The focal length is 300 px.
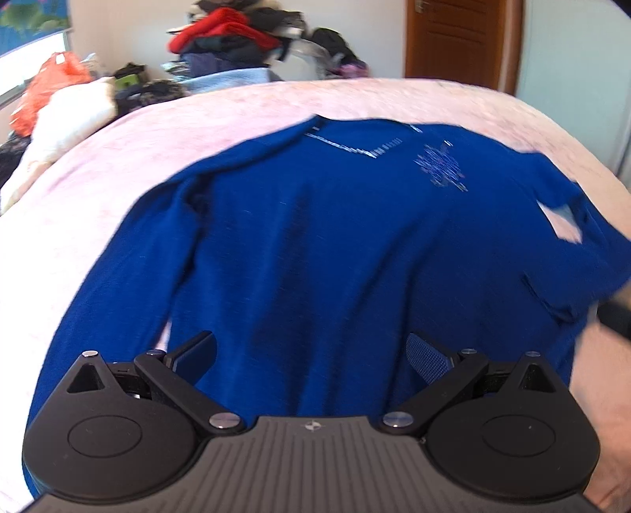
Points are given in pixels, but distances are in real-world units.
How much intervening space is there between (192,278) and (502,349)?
0.786ft

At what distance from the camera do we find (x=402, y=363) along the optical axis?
0.528 feet

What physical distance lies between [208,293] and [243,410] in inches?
3.82

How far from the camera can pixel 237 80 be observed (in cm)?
86.9

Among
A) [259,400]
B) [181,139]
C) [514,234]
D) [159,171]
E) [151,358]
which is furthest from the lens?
[181,139]

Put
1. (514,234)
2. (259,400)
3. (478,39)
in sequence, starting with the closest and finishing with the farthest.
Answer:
(259,400)
(514,234)
(478,39)

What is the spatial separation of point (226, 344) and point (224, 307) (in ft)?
0.099

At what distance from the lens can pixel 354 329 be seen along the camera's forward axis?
0.173 meters

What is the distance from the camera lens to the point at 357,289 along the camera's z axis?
19.0 centimetres

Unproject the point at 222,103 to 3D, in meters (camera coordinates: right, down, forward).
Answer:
(-0.206, -0.364, 0.586)

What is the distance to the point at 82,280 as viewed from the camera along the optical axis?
9.30 inches

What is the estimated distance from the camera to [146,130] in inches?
20.40

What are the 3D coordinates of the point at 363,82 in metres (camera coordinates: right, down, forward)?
(0.131, -0.465, 0.656)

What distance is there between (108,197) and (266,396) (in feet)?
1.205

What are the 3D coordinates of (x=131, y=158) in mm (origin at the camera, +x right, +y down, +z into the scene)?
(-315, -180, 422)

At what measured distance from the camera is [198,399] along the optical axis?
2.62 inches

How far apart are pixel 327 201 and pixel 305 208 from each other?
0.026 meters

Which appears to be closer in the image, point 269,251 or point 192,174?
point 269,251

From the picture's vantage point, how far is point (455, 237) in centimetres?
23.9

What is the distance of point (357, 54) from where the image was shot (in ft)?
6.421

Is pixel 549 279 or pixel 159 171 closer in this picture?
pixel 549 279

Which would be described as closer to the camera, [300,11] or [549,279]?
[549,279]

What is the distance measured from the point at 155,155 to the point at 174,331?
0.353 meters
